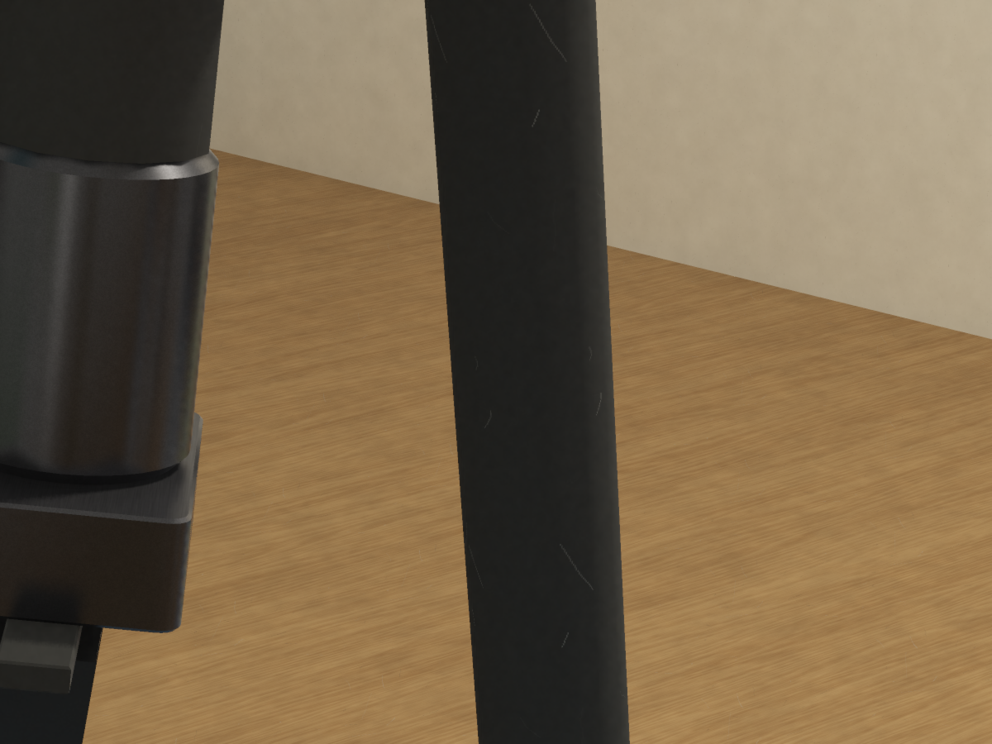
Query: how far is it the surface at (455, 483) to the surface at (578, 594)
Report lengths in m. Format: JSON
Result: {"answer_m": 3.02}
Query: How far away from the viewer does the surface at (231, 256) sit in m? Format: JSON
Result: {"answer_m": 4.98}
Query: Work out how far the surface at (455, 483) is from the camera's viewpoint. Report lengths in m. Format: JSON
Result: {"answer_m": 4.04}
